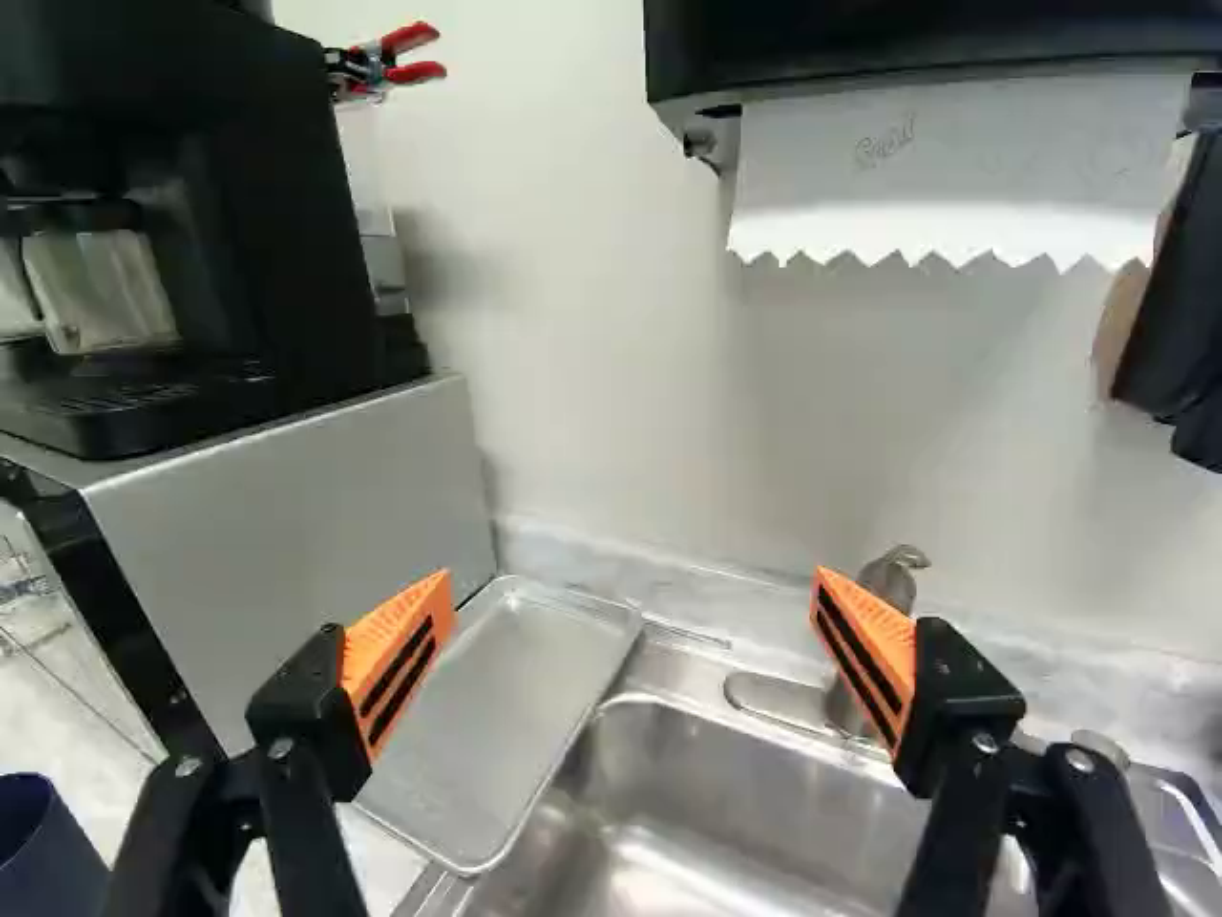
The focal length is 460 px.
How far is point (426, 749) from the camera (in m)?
0.46
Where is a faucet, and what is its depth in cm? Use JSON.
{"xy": [888, 574], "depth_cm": 39.2}
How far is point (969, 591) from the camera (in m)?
0.49
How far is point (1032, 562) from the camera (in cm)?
45.4
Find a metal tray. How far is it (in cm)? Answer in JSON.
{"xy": [531, 658], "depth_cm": 56.9}
